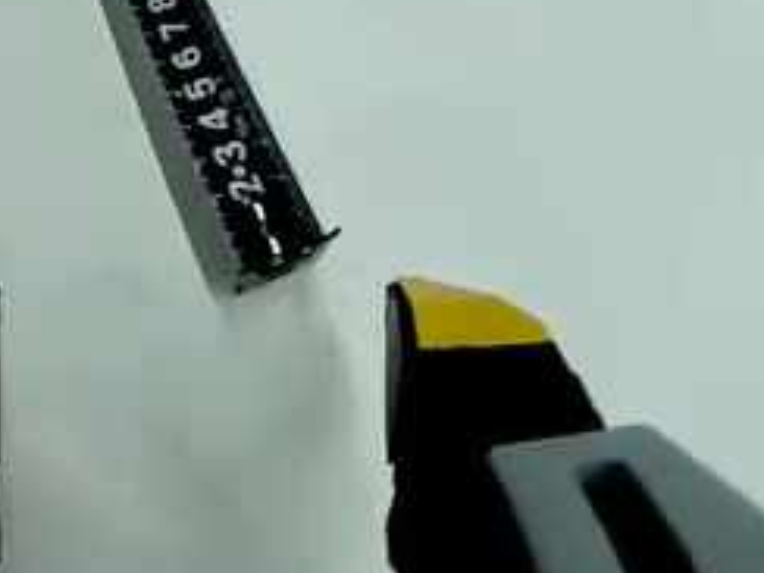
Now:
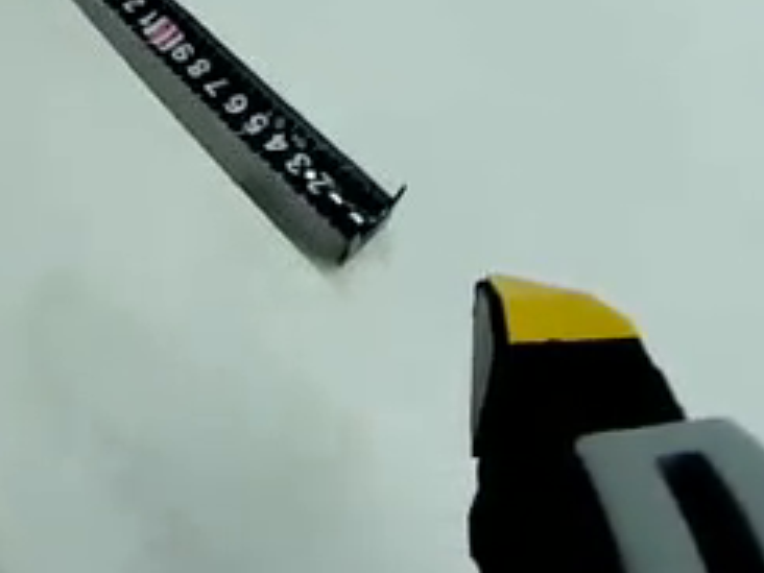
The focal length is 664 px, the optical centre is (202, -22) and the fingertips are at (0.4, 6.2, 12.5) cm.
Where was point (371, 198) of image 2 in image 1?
[299, 225]
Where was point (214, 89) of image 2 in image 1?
[169, 32]
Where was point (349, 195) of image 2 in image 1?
[275, 212]
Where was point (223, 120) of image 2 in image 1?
[163, 73]
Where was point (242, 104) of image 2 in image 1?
[193, 60]
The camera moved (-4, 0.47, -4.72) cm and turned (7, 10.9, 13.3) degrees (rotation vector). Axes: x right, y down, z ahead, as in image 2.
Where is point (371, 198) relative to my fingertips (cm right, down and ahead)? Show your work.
In image 1: (299, 225)
Lens distortion: significant, but it mostly cancels in the depth
Without the rotation = (299, 225) rotated by (-7, -10.9, -13.3) degrees = (240, 300)
Parallax in x = 240 - 371 = -131 px
Pixels from centre = 240 - 202 = 38 px
Depth = (focal length * move right - pixels from centre * move ahead) / parallax = (664 * (-4) - 38 * (-4.72)) / (-131) = (-2656 - (-179.36)) / (-131) = -2476.64 / (-131) = 18.9 cm
Right of the camera: about 5.1 cm
Down from the camera: about 6.7 cm
From the fingertips = (right, down, depth) - fingertips = (5.1, 6.7, 18.9) - (0.4, 6.2, 12.5) = (4.7, 0.5, 6.4) cm
Would the fingertips close on that exact spot? no
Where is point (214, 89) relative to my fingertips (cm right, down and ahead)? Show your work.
In image 1: (169, 32)
Lens distortion: small
Without the rotation = (169, 32) rotated by (-7, -10.9, -13.3) degrees = (63, 139)
Parallax in x = 63 - 214 = -151 px
Pixels from centre = 63 - 202 = -139 px
Depth = (focal length * move right - pixels from centre * move ahead) / parallax = (664 * (-4) - (-139) * (-4.72)) / (-151) = (-2656 - 656.08) / (-151) = -3312.08 / (-151) = 21.9 cm
Right of the camera = (x - centre x) * depth / focal length = (214 - 202) * 21.9 / 664 = 0.4 cm
Down from the camera = (y - centre y) * depth / focal length = (89 - (-22)) * 21.9 / 664 = 3.7 cm
From the fingertips = (right, down, depth) - fingertips = (0.4, 3.7, 21.9) - (0.4, 6.2, 12.5) = (0.0, -2.5, 9.4) cm
Would the fingertips close on that exact spot? no
